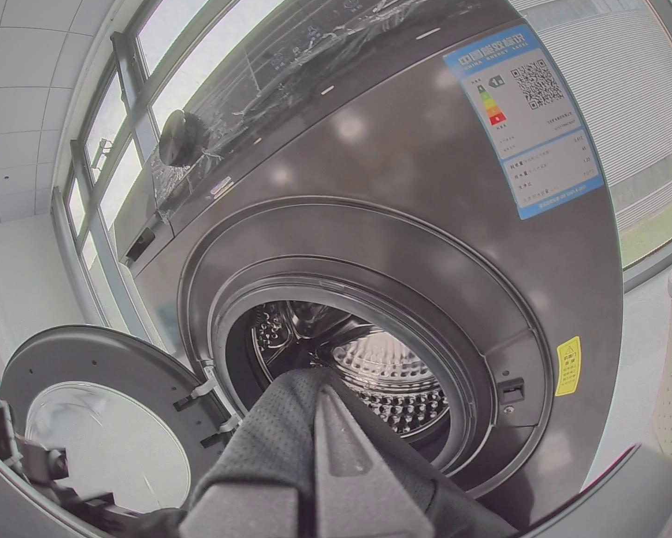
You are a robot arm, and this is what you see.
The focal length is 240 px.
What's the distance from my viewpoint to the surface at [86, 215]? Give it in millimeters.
1794
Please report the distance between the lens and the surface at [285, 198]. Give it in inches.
7.2
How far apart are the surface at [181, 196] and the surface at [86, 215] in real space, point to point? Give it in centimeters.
309.2
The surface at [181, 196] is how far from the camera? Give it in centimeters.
21.9
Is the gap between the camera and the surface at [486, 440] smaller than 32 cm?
Yes
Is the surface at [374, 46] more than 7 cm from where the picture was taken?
Yes
